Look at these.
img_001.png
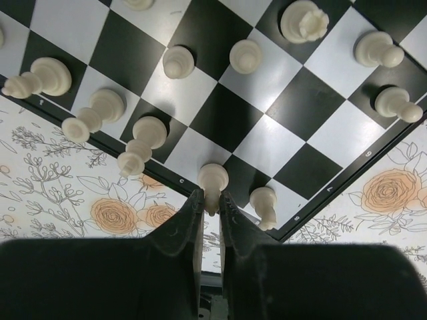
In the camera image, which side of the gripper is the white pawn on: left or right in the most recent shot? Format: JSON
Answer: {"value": "right"}
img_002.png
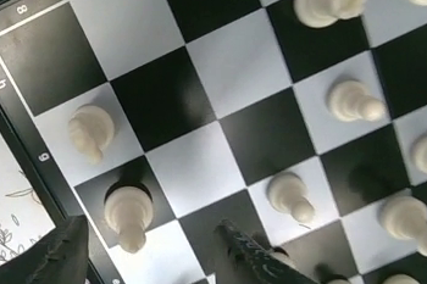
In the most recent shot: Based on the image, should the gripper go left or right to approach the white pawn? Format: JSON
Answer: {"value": "right"}
